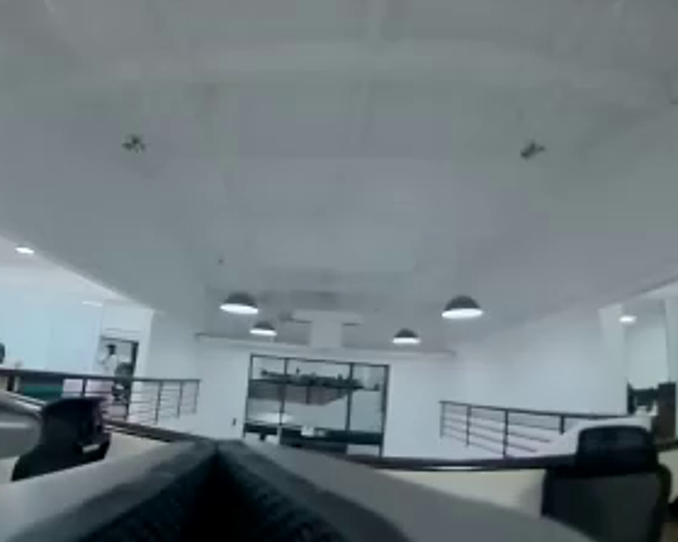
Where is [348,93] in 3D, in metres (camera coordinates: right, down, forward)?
(0.139, -1.508, 3.024)

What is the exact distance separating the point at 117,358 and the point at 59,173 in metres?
3.80

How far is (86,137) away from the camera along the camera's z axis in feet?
9.44

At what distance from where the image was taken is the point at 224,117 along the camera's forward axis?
3.14 meters

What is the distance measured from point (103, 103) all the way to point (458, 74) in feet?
10.20

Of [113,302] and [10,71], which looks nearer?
[10,71]

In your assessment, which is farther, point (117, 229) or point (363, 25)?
point (117, 229)

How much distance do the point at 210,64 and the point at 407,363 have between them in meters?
7.52

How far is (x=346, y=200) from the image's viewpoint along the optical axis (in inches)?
181.23

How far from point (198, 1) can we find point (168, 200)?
9.492ft

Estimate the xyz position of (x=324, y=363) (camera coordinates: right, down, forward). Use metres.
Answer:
(-0.282, 2.075, 8.287)

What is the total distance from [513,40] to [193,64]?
2.47 metres

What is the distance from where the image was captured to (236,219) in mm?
4968

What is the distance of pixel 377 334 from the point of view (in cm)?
819.4

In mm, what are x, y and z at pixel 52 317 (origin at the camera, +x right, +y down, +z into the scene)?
(-4882, 884, 5050)

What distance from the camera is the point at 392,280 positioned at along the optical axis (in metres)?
6.97

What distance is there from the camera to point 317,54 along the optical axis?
8.541 ft

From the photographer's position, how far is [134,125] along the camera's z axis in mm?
3022

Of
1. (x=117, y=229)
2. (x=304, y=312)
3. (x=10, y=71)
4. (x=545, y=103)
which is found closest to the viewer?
(x=10, y=71)

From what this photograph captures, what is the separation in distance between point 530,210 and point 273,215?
11.183 ft

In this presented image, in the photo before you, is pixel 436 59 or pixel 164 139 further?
pixel 164 139

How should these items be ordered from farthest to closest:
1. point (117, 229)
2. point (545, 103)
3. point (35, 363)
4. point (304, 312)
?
point (304, 312) → point (35, 363) → point (117, 229) → point (545, 103)

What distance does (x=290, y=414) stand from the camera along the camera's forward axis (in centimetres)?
786.7
